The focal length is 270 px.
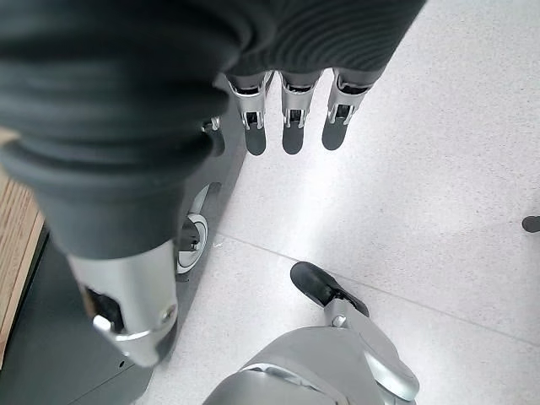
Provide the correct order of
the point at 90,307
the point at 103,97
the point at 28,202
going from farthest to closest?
1. the point at 28,202
2. the point at 90,307
3. the point at 103,97

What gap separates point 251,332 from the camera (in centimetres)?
61.8

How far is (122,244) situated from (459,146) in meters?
0.76

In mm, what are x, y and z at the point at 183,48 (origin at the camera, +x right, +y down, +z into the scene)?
(-13, -31, 48)

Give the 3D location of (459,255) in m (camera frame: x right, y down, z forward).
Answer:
(0.437, 0.084, 0.575)

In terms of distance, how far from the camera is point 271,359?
183 millimetres

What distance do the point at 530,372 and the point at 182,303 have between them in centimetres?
74.8

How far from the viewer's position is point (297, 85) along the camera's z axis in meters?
0.14

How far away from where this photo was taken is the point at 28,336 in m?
0.25

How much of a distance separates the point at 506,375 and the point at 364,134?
0.59m

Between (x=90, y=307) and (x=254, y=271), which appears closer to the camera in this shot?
(x=90, y=307)

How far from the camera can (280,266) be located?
63.4cm

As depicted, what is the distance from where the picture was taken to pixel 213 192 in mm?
691

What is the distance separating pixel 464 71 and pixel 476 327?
59.3 centimetres

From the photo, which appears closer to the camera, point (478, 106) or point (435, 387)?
point (435, 387)

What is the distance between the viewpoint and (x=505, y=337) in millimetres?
534

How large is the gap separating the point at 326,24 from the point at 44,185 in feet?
0.24

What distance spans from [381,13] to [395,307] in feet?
2.07

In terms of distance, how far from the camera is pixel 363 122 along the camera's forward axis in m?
0.66

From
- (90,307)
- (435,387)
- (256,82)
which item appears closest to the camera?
(90,307)

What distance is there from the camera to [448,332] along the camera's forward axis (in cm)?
55.4

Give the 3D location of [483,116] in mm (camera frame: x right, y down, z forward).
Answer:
(526, -234, 616)

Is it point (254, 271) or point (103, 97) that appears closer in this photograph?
point (103, 97)
